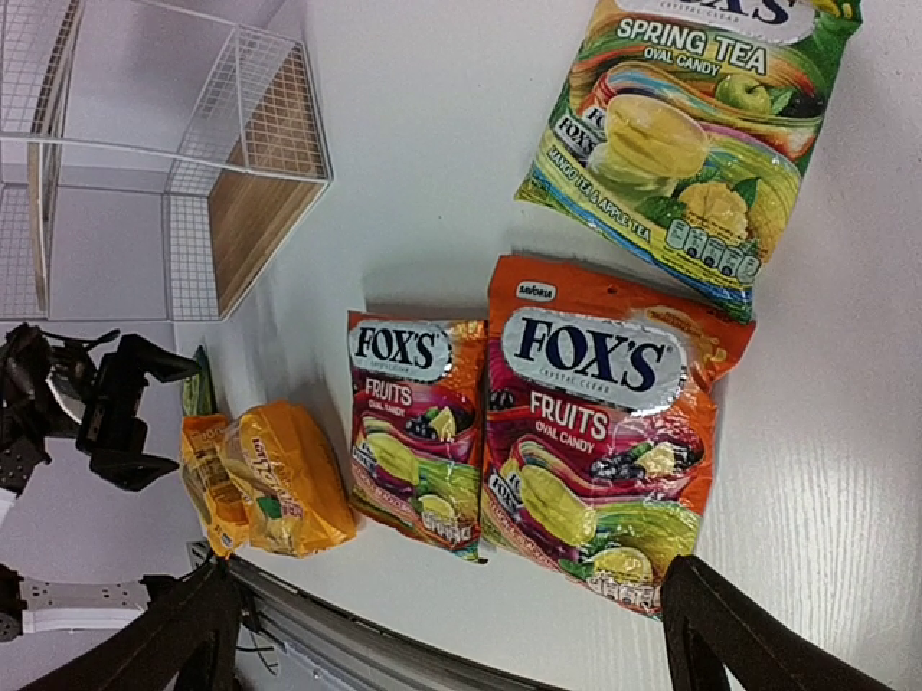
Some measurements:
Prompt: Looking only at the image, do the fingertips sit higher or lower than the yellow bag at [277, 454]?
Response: In the image, the fingertips appear lower than the yellow bag at [277, 454].

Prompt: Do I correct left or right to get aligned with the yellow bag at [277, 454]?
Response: From what I can see, left.

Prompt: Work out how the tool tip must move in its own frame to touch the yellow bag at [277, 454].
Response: It's 13.5 centimetres to the left, 15.5 centimetres down and 23.7 centimetres forward.

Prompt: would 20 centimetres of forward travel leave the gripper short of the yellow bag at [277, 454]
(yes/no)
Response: Yes

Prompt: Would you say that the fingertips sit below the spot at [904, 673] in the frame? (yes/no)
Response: No.

